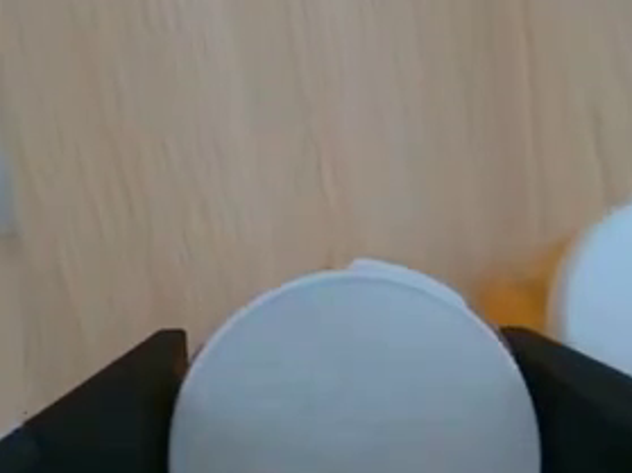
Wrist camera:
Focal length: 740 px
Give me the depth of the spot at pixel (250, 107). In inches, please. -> ~7.2 inches
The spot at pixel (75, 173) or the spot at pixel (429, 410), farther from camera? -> The spot at pixel (75, 173)
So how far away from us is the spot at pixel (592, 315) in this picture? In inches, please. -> ~4.5 inches
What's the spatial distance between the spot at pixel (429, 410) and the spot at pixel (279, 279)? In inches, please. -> ~3.6 inches
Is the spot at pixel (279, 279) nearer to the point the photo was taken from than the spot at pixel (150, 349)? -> Nope
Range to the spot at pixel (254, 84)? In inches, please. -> ~7.3 inches
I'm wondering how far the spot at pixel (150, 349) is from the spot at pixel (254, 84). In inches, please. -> ~4.1 inches
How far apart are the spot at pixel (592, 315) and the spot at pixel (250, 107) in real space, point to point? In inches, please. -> ~3.9 inches
